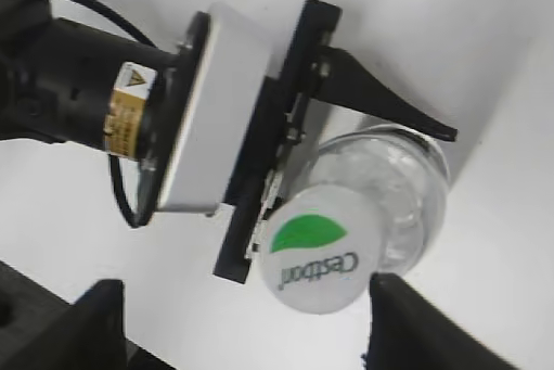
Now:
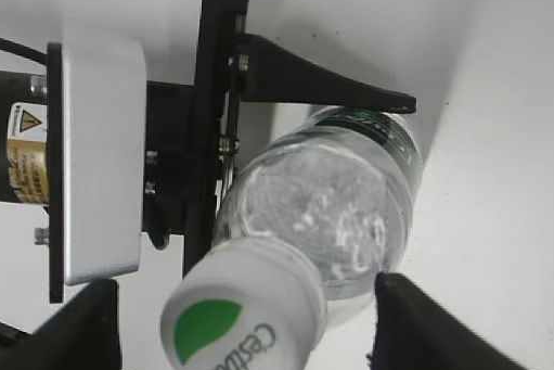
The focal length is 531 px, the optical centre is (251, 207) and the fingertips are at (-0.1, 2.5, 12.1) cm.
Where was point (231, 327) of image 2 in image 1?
[326, 244]
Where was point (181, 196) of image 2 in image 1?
[251, 166]
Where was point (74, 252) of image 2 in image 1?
[175, 182]
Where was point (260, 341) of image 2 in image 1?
[343, 264]
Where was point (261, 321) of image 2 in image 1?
[352, 250]
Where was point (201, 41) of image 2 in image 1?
[294, 45]
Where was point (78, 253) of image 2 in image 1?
[177, 184]
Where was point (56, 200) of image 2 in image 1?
[172, 136]
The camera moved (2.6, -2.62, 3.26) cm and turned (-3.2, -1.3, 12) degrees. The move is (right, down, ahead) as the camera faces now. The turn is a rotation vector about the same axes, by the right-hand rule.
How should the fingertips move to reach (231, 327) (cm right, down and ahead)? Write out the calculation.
Match in image 1: (326, 244)
Lens distortion: small
With the camera's turn undone = (326, 244) rotated by (3.2, 1.3, -12) degrees = (341, 197)
Shift in y = 197 - 327 = -130 px
Pixels from centre = 197 - 207 = -10 px
Depth = (focal length × move down - pixels from centre × move ahead) / shift = (531 × (-2.62) - (-10) × 3.26) / (-130) = (-1391.22 - (-32.6)) / (-130) = -1358.62 / (-130) = 10.5 cm
Right of the camera = (x - centre x) × depth / focal length = (231 - 251) × 10.5 / 531 = -0.4 cm
Down from the camera = (y - centre y) × depth / focal length = (327 - 207) × 10.5 / 531 = 2.4 cm
From the fingertips = (right, down, depth) - fingertips = (-0.4, 2.4, 10.5) - (-0.1, 2.5, 12.1) = (-0.3, -0.1, -1.6) cm
Would the fingertips close on that exact spot? yes
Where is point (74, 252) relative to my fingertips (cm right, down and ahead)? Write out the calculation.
Match in image 1: (175, 182)
Lens distortion: small
With the camera's turn undone = (175, 182) rotated by (3.2, 1.3, -12) degrees = (180, 168)
Shift in x = 180 - 74 = 106 px
Pixels from centre = 180 - 251 = -71 px
Depth = (focal length × move right - pixels from centre × move ahead) / shift = (531 × 2.6 - (-71) × 3.26) / 106 = (1380.6 - (-231.46)) / 106 = 1612.06 / 106 = 15.2 cm
Right of the camera = (x - centre x) × depth / focal length = (74 - 251) × 15.2 / 531 = -5.1 cm
Down from the camera = (y - centre y) × depth / focal length = (252 - 207) × 15.2 / 531 = 1.3 cm
From the fingertips = (right, down, depth) - fingertips = (-5.1, 1.3, 15.2) - (-0.1, 2.5, 12.1) = (-5.0, -1.2, 3.1) cm
Would the fingertips close on that exact spot? no
